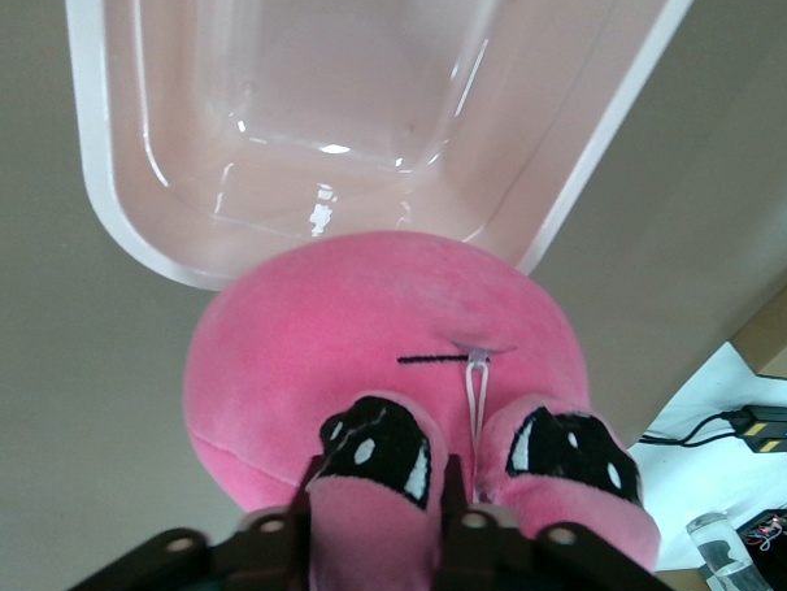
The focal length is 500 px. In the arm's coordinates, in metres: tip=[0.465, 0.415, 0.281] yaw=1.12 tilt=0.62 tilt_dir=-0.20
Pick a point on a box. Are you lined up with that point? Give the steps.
Box: pixel (104, 179)
Spot straight below the gripper: (332, 140)
Gap right in the picture ≈ -0.102 m
Gap up in the picture ≈ 0.051 m, ignoring height (the point only appears below the landing spot because of the viewpoint)
Picture right, in the arm's axes = (cos(yaw), sin(yaw)) = (cos(1.12), sin(1.12)) = (0.436, 0.900)
Picture up, in the arm's axes = (-sin(yaw), cos(yaw)) = (-0.900, 0.436)
Move = gap right × picture right + gap up × picture up = -0.102 × (0.436, 0.900) + 0.051 × (-0.900, 0.436) = (-0.090, -0.070) m
Target = tip + move = (0.465, 0.415) + (-0.090, -0.070) = (0.375, 0.345) m
Distance to move = √((-0.090)² + (-0.070)²) = 0.114 m
Lined up (within 0.02 m)? 0.114 ≥ 0.02, so no
